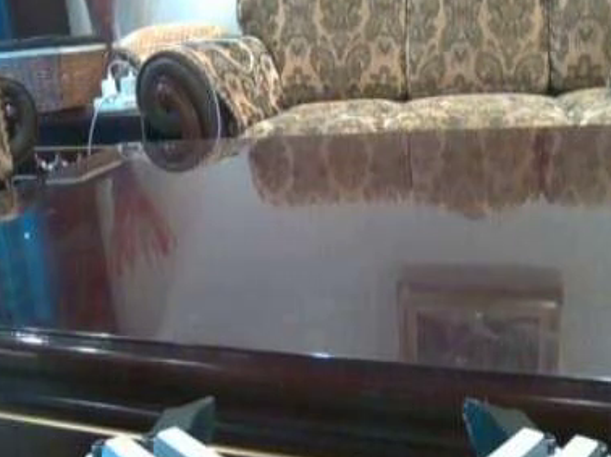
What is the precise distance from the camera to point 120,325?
1.683 ft

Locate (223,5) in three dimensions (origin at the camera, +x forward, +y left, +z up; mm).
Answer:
(2694, 413, 849)

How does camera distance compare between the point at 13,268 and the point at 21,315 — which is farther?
the point at 13,268

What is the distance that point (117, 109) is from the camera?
2.072 m

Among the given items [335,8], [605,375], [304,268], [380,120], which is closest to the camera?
[605,375]

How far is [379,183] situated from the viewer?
34.50 inches

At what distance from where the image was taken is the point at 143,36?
7.872 feet

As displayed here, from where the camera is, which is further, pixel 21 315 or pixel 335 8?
pixel 335 8

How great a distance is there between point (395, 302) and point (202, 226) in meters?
0.349

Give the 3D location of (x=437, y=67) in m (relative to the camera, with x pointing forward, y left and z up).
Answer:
(2.079, -0.521, 0.478)

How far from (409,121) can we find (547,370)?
127.1 cm

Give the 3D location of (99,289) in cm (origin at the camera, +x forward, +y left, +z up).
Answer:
(59.4, 23.2, -5.2)

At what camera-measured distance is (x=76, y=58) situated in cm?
219.6

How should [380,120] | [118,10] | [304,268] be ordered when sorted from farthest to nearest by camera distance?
[118,10]
[380,120]
[304,268]

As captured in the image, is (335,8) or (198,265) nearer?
(198,265)

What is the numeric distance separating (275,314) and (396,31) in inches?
71.58

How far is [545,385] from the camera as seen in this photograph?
0.371 meters

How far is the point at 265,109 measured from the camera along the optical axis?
83.09 inches

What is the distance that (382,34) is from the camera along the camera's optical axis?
215.4cm

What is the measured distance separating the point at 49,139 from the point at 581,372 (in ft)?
7.261

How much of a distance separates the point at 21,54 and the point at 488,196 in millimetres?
2071

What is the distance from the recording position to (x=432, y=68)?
2.087m

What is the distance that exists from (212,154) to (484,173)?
620 millimetres
